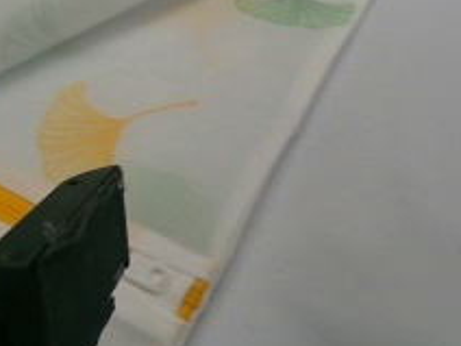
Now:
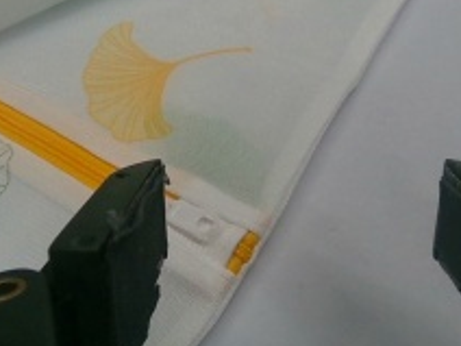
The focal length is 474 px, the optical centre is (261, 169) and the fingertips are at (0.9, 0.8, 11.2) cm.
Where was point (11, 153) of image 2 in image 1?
out of view
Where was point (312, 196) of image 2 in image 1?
[257, 243]
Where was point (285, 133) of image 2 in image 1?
[232, 183]
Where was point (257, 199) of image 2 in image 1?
[206, 248]
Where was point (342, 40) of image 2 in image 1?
[282, 90]
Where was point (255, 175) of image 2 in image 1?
[204, 224]
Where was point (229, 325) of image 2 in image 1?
out of view
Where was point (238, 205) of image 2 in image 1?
[187, 255]
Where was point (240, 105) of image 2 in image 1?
[188, 158]
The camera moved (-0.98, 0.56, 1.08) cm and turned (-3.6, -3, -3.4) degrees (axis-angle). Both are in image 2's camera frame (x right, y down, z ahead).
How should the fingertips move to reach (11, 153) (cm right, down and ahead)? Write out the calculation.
In image 1: out of view, so can't triangulate
Depth by eye ≈ 15.7 cm
Right of the camera = (x - centre x) × depth / focal length = (11 - 261) × 15.7 / 474 = -8.3 cm
Down from the camera = (y - centre y) × depth / focal length = (153 - 169) × 15.7 / 474 = -0.5 cm
Offset = (right, down, depth) - fingertips = (-8.3, -0.5, 15.7) - (0.9, 0.8, 11.2) = (-9.2, -1.3, 4.5) cm
Would closing now pinch that exact spot? no
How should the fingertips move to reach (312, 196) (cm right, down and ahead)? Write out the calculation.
In image 1: (257, 243)
Lens distortion: small
Corrected for the turn = (257, 243) rotated by (3.6, 3, 3.4) degrees = (278, 213)
Disparity in x = 278 - 312 = -34 px
Pixels from centre = 278 - 261 = 17 px
Depth = (focal length × move right - pixels from centre × move ahead) / disparity = (474 × (-0.98) - 17 × 1.08) / (-34) = (-464.52 - 18.36) / (-34) = -482.88 / (-34) = 14.2 cm
Right of the camera = (x - centre x) × depth / focal length = (312 - 261) × 14.2 / 474 = 1.5 cm
Down from the camera = (y - centre y) × depth / focal length = (196 - 169) × 14.2 / 474 = 0.8 cm
Offset = (right, down, depth) - fingertips = (1.5, 0.8, 14.2) - (0.9, 0.8, 11.2) = (0.6, 0.0, 3.0) cm
Would closing now pinch that exact spot? no
